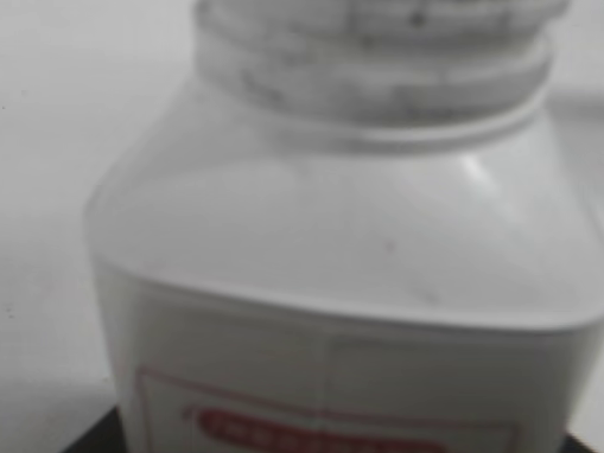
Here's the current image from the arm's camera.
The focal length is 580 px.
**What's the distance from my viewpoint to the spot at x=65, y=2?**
The spot at x=65, y=2 sits about 419 mm away.

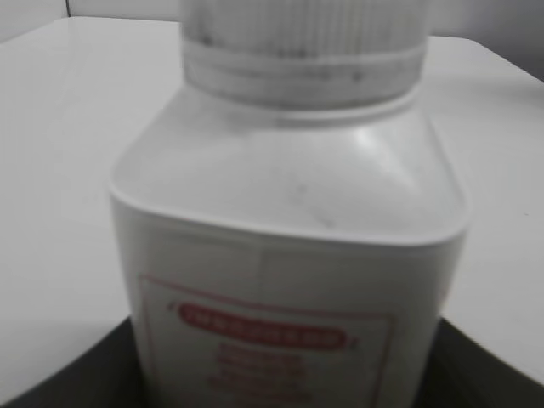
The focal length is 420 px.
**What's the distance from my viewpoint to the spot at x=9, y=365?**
The spot at x=9, y=365 sits about 142 mm away.

